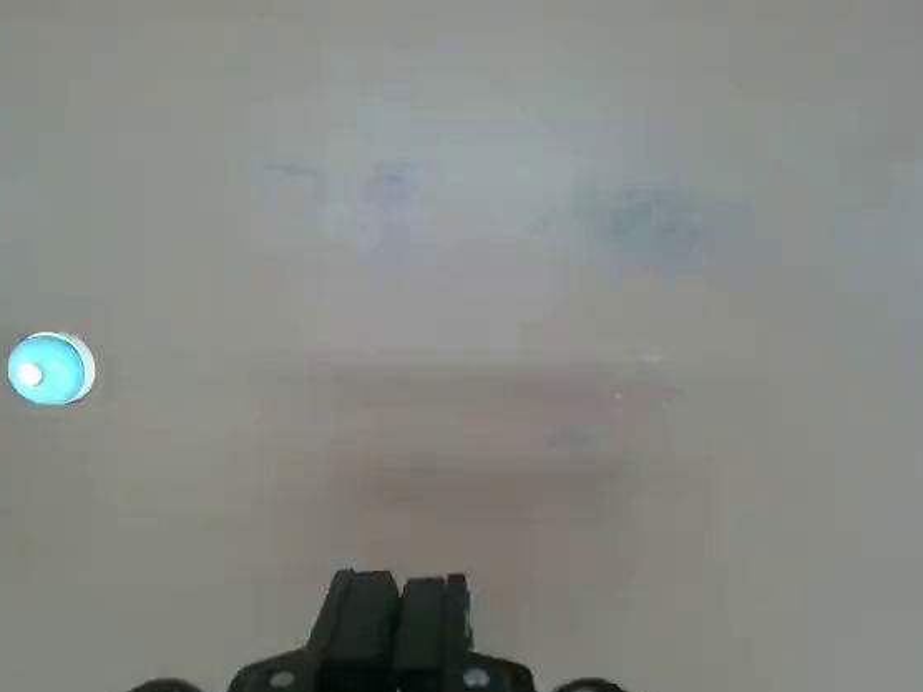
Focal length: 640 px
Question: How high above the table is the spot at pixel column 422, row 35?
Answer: 0 mm

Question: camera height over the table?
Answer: 550 mm

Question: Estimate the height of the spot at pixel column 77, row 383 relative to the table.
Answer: 17 mm

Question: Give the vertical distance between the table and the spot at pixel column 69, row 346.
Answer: 17 mm

